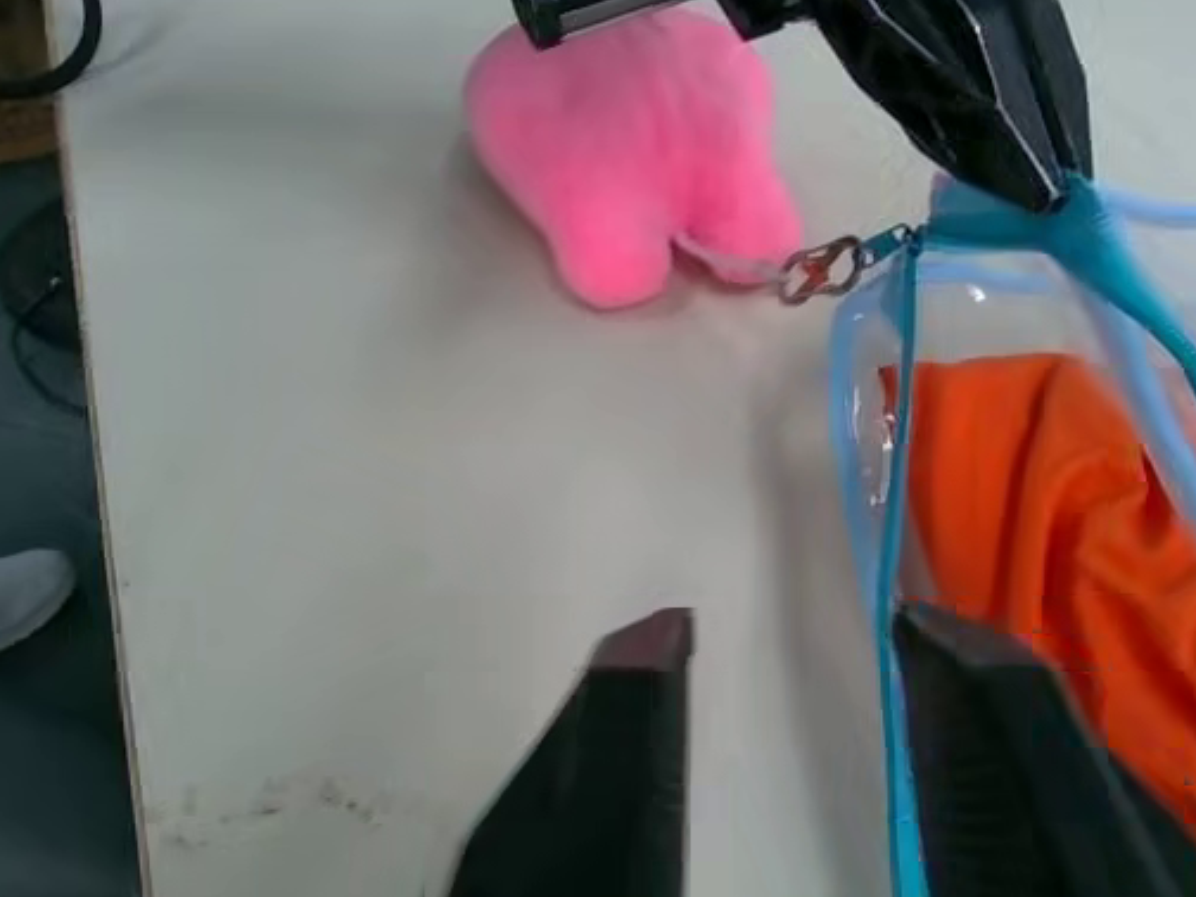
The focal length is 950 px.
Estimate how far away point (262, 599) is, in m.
0.20
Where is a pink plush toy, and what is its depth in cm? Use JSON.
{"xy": [637, 143], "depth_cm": 24.4}
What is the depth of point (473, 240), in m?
0.28
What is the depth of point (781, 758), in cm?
18.9
